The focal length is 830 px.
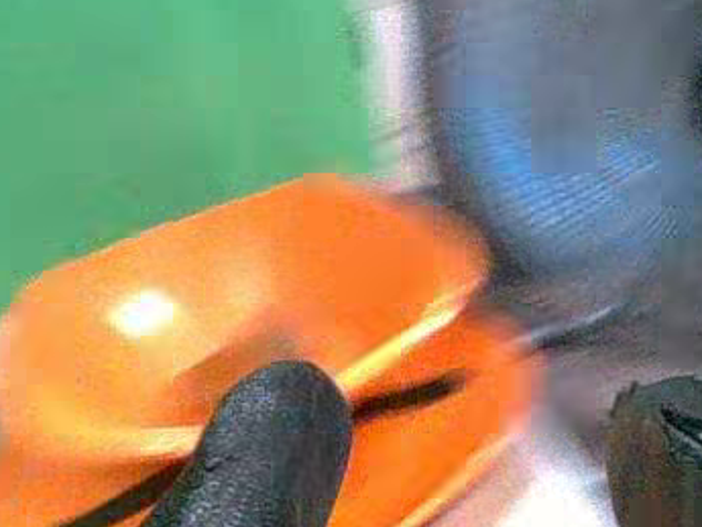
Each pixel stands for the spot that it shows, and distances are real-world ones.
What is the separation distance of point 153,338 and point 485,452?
17.5cm

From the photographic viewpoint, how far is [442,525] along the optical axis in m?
0.27

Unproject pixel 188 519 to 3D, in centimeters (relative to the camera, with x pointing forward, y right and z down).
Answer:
(6.7, -1.3, 2.1)

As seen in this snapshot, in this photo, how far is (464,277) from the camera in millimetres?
282

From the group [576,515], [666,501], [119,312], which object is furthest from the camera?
[119,312]

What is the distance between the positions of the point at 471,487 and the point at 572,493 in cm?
3.5

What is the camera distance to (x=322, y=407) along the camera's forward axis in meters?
0.09

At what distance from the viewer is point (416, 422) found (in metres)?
0.30

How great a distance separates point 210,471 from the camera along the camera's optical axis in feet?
0.24

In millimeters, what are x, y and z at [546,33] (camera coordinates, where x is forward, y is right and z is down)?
(550, 128, -150)

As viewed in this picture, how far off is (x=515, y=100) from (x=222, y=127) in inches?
8.38

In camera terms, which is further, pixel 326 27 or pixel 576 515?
pixel 326 27

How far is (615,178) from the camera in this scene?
57.9 centimetres

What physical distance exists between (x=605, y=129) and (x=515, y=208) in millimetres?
85

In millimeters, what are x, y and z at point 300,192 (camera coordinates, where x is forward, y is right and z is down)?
(405, -24, -33)

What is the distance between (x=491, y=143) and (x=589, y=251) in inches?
4.45

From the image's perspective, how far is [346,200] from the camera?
384 mm

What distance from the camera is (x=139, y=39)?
17.43 inches

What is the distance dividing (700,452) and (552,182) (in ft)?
1.75

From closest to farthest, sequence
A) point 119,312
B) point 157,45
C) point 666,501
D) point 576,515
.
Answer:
point 666,501, point 576,515, point 119,312, point 157,45

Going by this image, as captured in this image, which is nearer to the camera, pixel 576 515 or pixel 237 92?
pixel 576 515

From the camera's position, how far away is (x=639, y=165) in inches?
22.46
